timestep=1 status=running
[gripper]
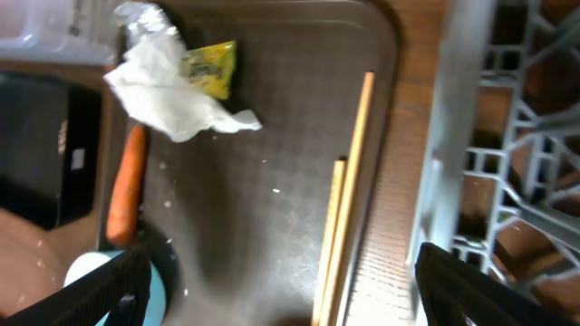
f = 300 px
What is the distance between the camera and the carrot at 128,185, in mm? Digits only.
320
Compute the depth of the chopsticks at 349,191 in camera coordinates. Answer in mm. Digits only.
237
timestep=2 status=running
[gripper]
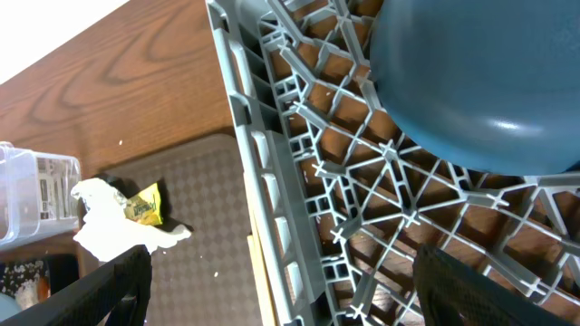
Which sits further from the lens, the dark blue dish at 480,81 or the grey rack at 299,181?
grey rack
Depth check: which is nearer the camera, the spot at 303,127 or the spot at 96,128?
spot at 303,127
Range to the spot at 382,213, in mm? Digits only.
283
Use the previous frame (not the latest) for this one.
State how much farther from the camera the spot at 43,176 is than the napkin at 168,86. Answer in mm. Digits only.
146
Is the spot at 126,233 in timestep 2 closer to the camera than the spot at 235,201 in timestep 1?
no
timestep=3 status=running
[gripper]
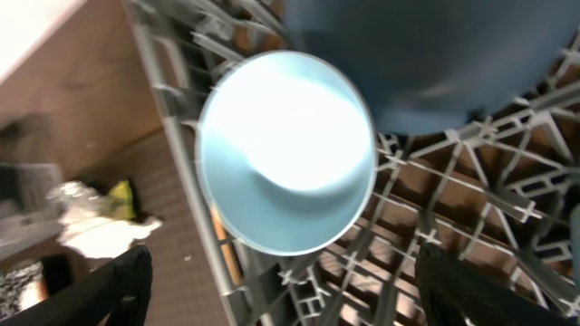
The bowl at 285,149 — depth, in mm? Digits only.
206
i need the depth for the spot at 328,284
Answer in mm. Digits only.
302
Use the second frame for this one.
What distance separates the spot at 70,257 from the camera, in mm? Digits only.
446
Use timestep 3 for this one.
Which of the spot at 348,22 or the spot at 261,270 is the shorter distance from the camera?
spot at 348,22
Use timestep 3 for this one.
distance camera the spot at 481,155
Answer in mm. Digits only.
243
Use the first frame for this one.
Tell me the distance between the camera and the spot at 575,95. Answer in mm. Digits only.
183
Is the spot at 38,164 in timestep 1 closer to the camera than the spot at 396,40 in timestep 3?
no
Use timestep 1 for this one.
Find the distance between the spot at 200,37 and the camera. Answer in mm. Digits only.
296
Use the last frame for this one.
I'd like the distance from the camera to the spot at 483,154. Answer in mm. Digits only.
243
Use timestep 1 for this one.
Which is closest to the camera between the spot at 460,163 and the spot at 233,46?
spot at 460,163
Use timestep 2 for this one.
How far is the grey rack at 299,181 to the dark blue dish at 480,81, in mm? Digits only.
183
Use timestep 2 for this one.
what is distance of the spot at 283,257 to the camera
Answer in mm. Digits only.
236
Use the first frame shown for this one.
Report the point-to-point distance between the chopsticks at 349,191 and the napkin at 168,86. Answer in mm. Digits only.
188
